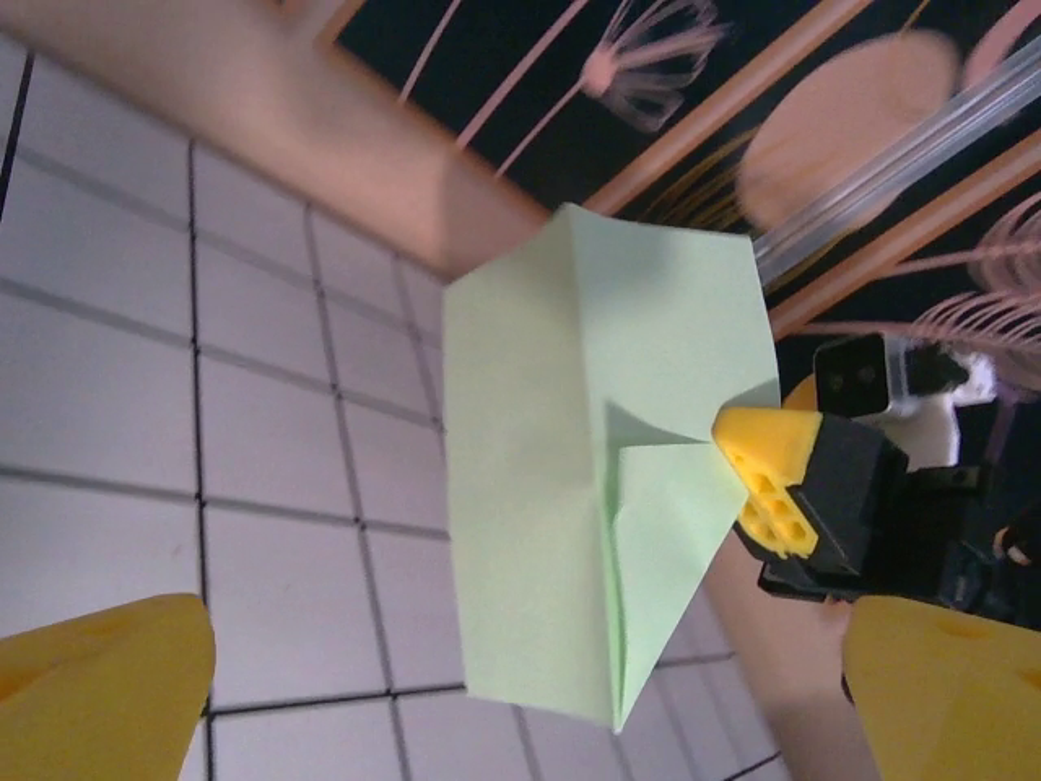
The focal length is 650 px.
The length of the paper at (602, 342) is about 19.1 centimeters.
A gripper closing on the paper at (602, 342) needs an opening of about 11.7 centimeters.
